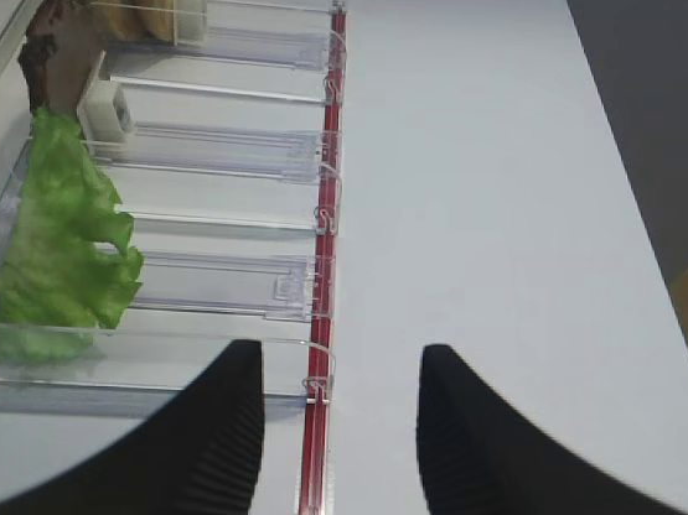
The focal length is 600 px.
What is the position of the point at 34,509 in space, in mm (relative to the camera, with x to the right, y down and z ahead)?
(-31, 25, 62)

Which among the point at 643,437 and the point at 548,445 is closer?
the point at 548,445

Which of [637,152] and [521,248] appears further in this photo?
[637,152]

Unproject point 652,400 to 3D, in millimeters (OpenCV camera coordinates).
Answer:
(163, 76, 322)

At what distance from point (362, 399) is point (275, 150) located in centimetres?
17.9

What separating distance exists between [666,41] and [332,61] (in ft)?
1.548

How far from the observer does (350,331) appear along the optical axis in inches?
12.98

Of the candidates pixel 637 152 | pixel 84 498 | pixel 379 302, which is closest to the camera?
pixel 84 498

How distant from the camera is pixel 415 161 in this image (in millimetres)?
404

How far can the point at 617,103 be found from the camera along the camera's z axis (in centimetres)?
78.6

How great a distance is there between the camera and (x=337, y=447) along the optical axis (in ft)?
0.974

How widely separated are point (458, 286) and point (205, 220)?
0.508 feet

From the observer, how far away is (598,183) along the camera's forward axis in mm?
407

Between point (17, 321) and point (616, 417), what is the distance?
0.303m

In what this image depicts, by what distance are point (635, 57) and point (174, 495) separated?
80.3 cm

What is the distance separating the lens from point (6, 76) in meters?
0.425

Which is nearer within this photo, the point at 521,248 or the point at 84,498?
the point at 84,498

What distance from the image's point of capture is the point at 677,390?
327 millimetres

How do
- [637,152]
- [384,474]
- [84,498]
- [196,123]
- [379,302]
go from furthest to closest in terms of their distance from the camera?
[637,152] → [196,123] → [379,302] → [384,474] → [84,498]

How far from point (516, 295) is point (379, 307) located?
8.1 centimetres

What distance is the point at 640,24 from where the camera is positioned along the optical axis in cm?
69.2

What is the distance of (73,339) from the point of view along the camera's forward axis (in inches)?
11.69

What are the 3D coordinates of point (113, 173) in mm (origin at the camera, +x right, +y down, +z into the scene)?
(-144, -52, 381)
